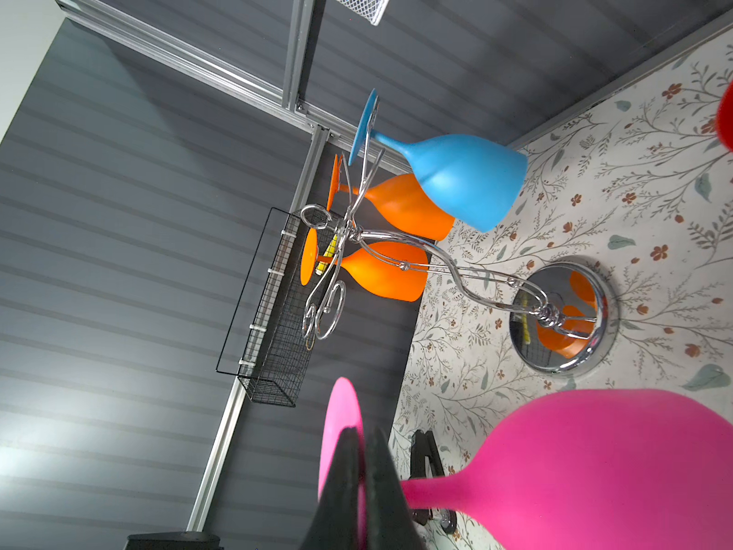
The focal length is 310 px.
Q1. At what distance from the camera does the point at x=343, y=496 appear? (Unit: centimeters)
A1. 6.6 centimeters.

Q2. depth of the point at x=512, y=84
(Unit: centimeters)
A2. 53.5 centimeters.

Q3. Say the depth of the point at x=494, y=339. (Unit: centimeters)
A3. 52.7 centimeters.

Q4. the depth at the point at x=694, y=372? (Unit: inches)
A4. 11.3 inches.

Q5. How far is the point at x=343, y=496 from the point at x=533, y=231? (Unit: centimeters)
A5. 54.2 centimeters.

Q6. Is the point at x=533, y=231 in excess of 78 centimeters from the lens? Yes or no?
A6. No.

